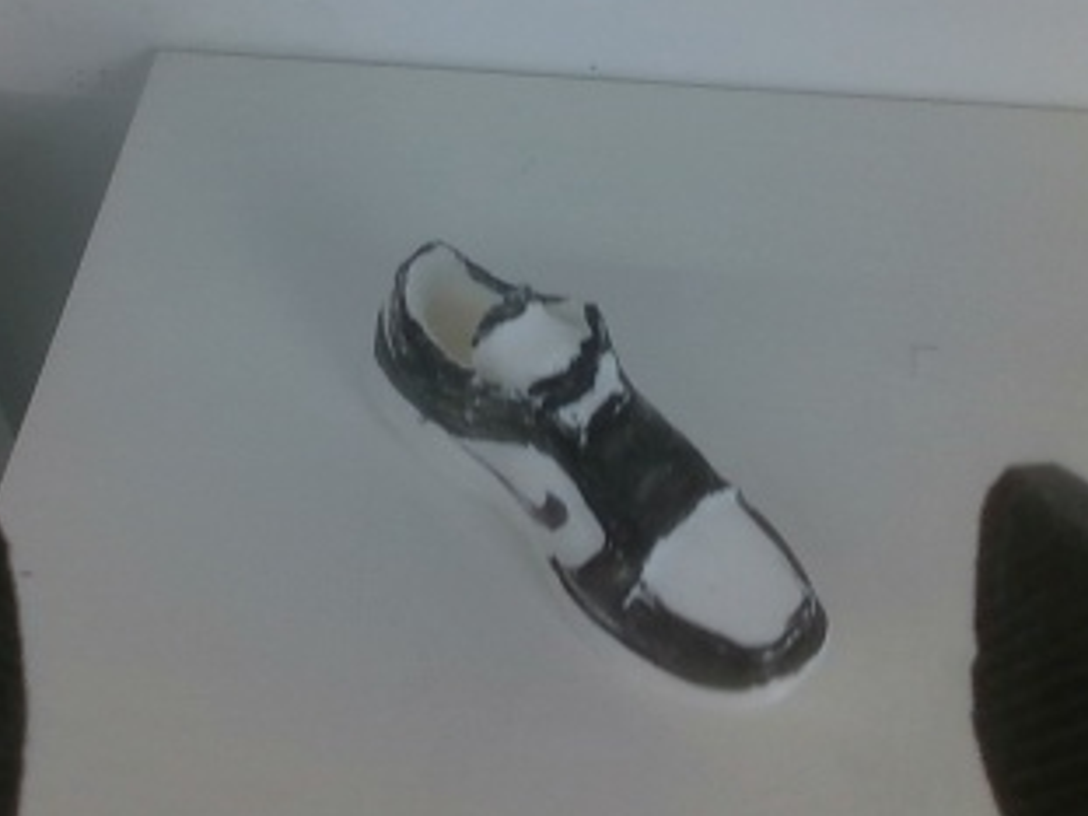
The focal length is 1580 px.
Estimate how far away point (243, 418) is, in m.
0.526
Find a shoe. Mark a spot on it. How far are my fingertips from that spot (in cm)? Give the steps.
Where the fingertips would meet: at (514, 606), depth: about 11.9 cm
Shoe: at (676, 565), depth: about 43.5 cm
Ahead = object depth - fingertip depth = 43.5 - 11.9 = 31.6 cm
Right of the fingertips: about 5.5 cm
Down from the fingertips: about 7.1 cm
Straight-line distance = sqrt(ahead^2 + right^2 + down^2) = sqrt(31.6^2 + 5.5^2 + 7.1^2) = 32.9 cm
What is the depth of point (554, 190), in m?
0.594
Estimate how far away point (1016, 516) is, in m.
0.110
